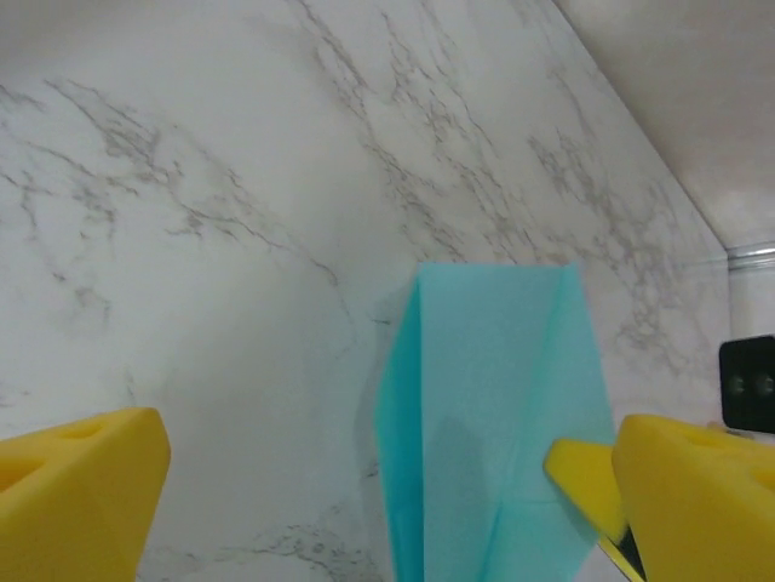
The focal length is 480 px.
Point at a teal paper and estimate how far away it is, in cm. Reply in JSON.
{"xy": [493, 375], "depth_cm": 20.3}
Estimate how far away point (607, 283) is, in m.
0.43
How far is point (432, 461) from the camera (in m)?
0.19
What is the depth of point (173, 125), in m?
0.19
